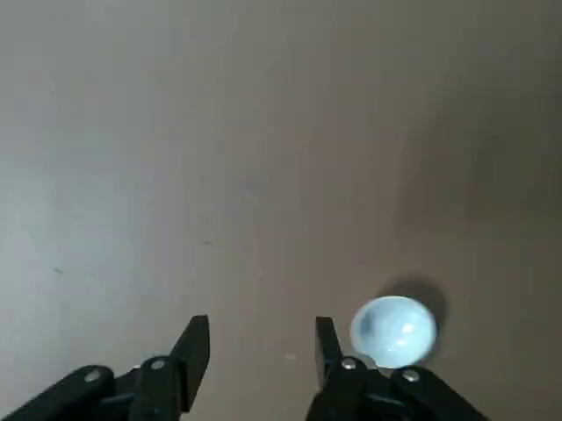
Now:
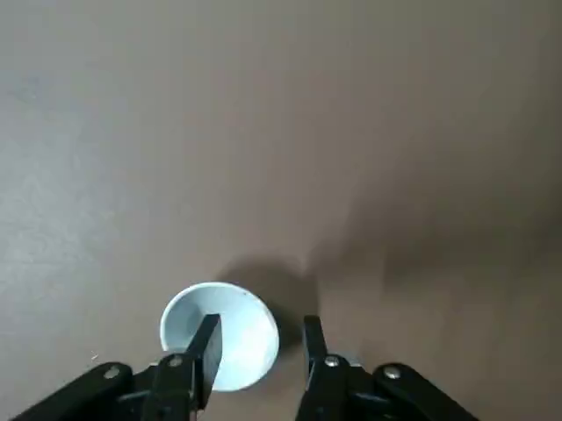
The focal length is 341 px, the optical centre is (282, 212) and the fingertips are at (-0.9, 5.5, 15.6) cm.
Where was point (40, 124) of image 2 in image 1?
[255, 205]
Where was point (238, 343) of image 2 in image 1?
[406, 334]
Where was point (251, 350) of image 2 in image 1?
[417, 337]
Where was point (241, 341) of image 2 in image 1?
[406, 334]
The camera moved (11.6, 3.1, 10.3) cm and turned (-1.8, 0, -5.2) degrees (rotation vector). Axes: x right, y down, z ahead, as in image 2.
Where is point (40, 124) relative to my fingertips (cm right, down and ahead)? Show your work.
Match in image 1: (255, 205)
Lens distortion: small
With the camera's turn undone = (255, 205) rotated by (1.8, 0, 5.2) degrees = (256, 192)
Parallax in x = 256 − 40 = 216 px
Pixels from centre = 256 − 282 = -26 px
Depth = (focal length × move right − pixels from centre × move ahead) / parallax = (341 × 11.6 − (-26) × 10.3) / 216 = (3955.6 − (-267.8)) / 216 = 4223.4 / 216 = 19.6 cm
Right of the camera = (x − centre x) × depth / focal length = (40 − 282) × 19.6 / 341 = -13.9 cm
Down from the camera = (y − centre y) × depth / focal length = (124 − 212) × 19.6 / 341 = -5.1 cm
From the fingertips = (right, down, depth) − fingertips = (-13.9, -5.1, 19.6) − (-0.9, 5.5, 15.6) = (-13.0, -10.6, 4.0) cm
Would the fingertips close on that exact spot? no
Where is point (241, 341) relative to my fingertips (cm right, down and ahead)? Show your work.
Match in image 1: (406, 334)
Lens distortion: small
With the camera's turn undone = (406, 334) rotated by (1.8, 0, 5.2) degrees = (394, 333)
Parallax in x = 394 − 241 = 153 px
Pixels from centre = 394 − 282 = 112 px
Depth = (focal length × move right − pixels from centre × move ahead) / parallax = (341 × 11.6 − 112 × 10.3) / 153 = (3955.6 − 1153.6) / 153 = 2802 / 153 = 18.3 cm
Right of the camera = (x − centre x) × depth / focal length = (241 − 282) × 18.3 / 341 = -2.2 cm
Down from the camera = (y − centre y) × depth / focal length = (341 − 212) × 18.3 / 341 = 6.9 cm
From the fingertips = (right, down, depth) − fingertips = (-2.2, 6.9, 18.3) − (-0.9, 5.5, 15.6) = (-1.3, 1.4, 2.7) cm
Would the fingertips close on that exact spot? no
